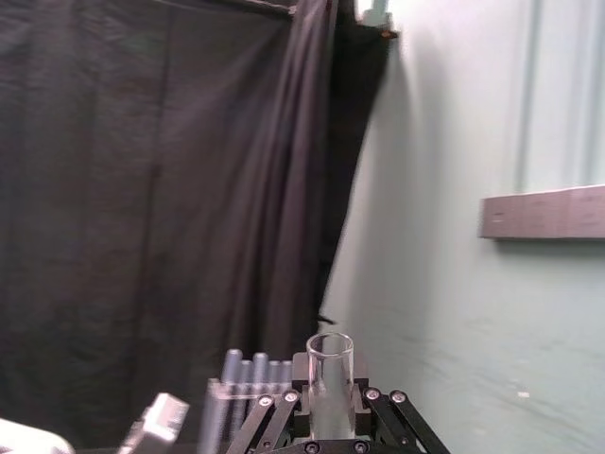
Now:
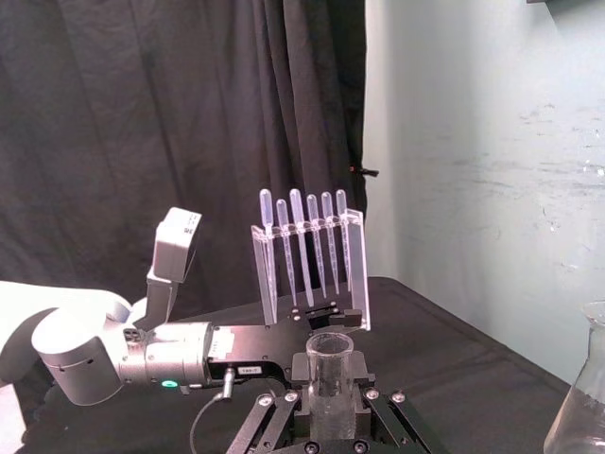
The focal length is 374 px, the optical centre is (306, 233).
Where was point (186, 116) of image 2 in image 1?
[173, 227]
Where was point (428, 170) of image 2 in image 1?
[380, 335]
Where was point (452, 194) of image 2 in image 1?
[397, 365]
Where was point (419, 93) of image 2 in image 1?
[384, 265]
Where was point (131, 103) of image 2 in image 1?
[126, 201]
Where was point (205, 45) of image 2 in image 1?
[211, 174]
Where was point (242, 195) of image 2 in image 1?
[202, 312]
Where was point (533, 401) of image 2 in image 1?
out of view
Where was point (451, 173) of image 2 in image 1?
[400, 346]
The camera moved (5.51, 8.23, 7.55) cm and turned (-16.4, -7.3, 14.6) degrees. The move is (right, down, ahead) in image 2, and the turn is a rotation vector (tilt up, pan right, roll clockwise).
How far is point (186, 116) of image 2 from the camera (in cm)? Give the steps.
Match in image 1: (173, 227)
Lens distortion: small
Corrected for the turn = (173, 227) rotated by (16.4, 7.3, -14.6) degrees = (210, 148)
Disparity in y = 148 - 116 = 32 px
Pixels from centre = 148 - 233 = -85 px
Depth = (focal length * move down - pixels from centre * move ahead) / disparity = (374 * 8.23 - (-85) * 7.55) / 32 = (3078.02 - (-641.75)) / 32 = 3719.77 / 32 = 116.2 cm
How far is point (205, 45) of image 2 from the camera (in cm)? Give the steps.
Match in image 1: (211, 174)
Lens distortion: small
Corrected for the turn = (211, 174) rotated by (16.4, 7.3, -14.6) degrees = (228, 83)
Disparity in y = 83 - 45 = 38 px
Pixels from centre = 83 - 233 = -150 px
Depth = (focal length * move down - pixels from centre * move ahead) / disparity = (374 * 8.23 - (-150) * 7.55) / 38 = (3078.02 - (-1132.5)) / 38 = 4210.52 / 38 = 110.8 cm
